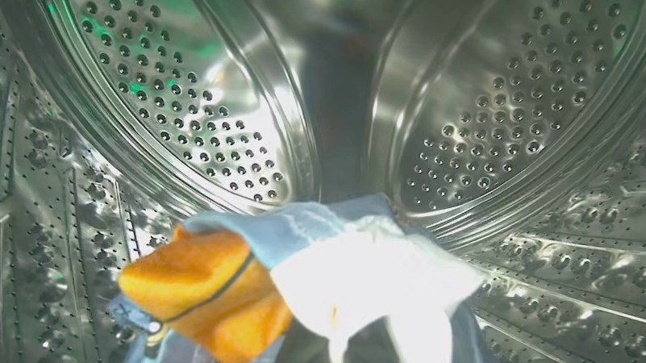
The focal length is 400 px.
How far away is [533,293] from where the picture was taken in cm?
26.6

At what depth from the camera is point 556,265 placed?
0.862 ft

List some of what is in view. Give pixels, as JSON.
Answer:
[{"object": "clothes", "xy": [316, 273]}, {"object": "steel drum", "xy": [557, 97]}]

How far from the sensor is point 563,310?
0.796ft

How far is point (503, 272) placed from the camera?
293 mm
